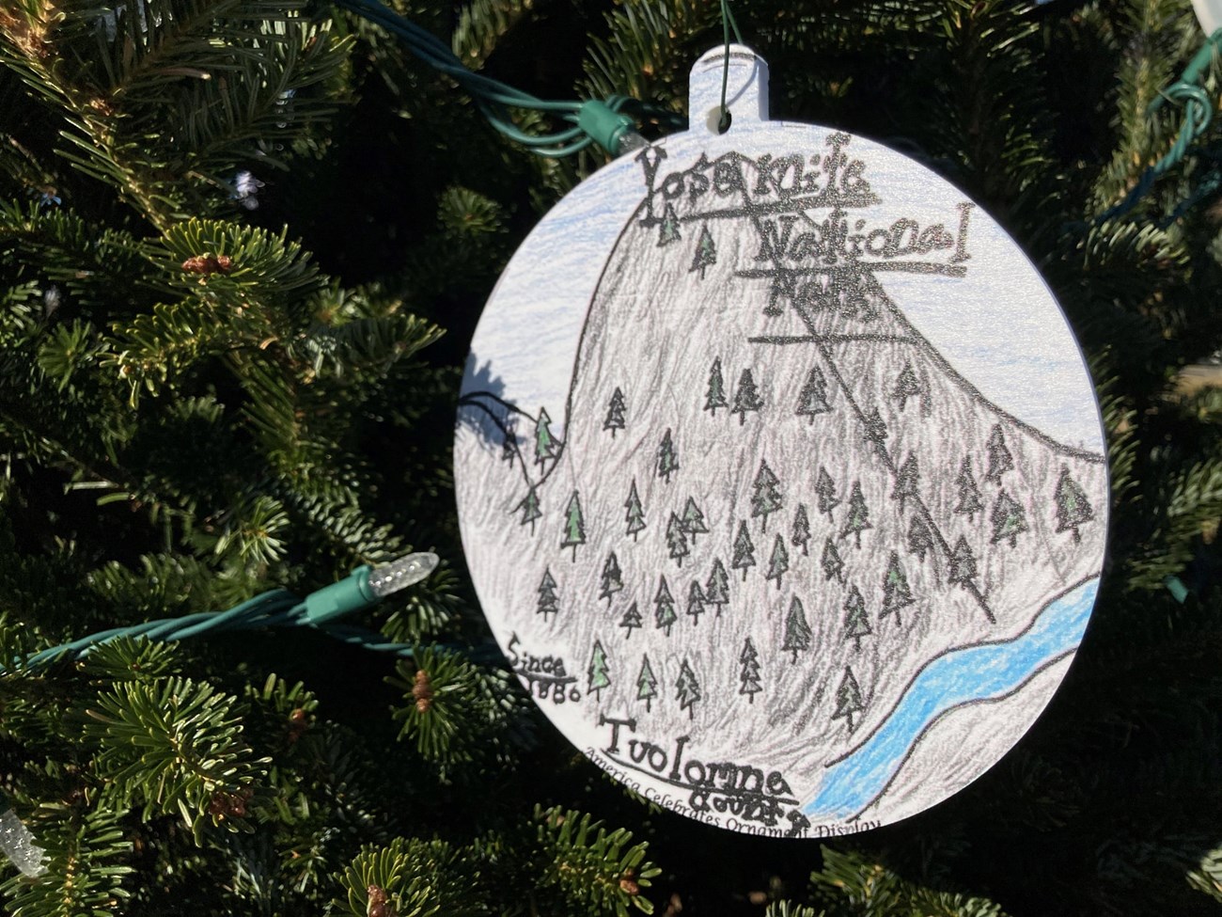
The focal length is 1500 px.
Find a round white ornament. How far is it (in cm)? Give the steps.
Position in the image: (778, 473)
Edges: (693, 70), (864, 828)
Span in the image = √((864 − 693)² + (828 − 70)²) = 777 px
True span ≈ 14.0 cm
Distance from the camera = focal length × true span / span in the image = 1500 × 14.0 / 777 = 27.0 cm
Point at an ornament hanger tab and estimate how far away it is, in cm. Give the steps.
Position in the image: (736, 89)
Edges: (692, 130), (758, 55)
Span in the image = √((758 − 692)² + (130 − 55)²) = 100 px
True span ≈ 1.8 cm
Distance from the camera = focal length × true span / span in the image = 1500 × 1.8 / 100 = 27.0 cm
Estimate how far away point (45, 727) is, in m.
0.27
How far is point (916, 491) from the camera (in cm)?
26.3
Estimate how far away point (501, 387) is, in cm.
28.4
